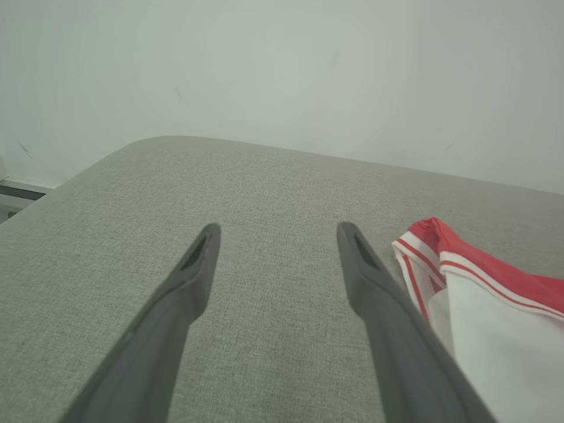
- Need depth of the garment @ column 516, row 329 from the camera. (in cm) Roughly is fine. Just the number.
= 17
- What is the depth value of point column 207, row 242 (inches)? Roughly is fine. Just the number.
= 4
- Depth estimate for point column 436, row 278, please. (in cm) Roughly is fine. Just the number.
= 23
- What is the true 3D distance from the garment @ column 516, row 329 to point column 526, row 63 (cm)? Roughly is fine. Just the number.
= 56
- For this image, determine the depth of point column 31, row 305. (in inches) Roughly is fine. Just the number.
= 8
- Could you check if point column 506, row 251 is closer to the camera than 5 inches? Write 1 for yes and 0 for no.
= 0
